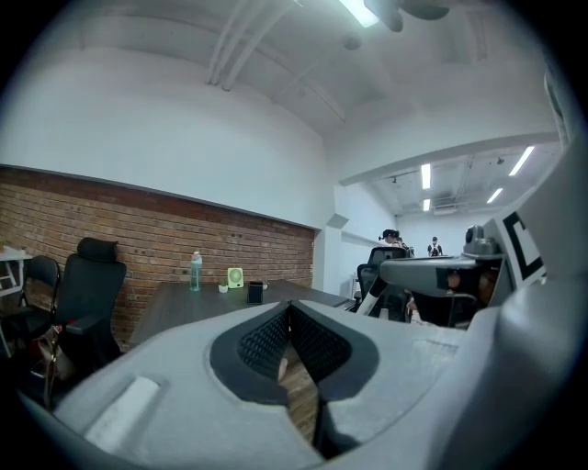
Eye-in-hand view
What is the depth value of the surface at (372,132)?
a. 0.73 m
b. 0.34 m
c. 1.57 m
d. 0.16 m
c
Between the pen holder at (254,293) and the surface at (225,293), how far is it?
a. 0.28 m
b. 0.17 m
a
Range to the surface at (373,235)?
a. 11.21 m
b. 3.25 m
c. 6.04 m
b
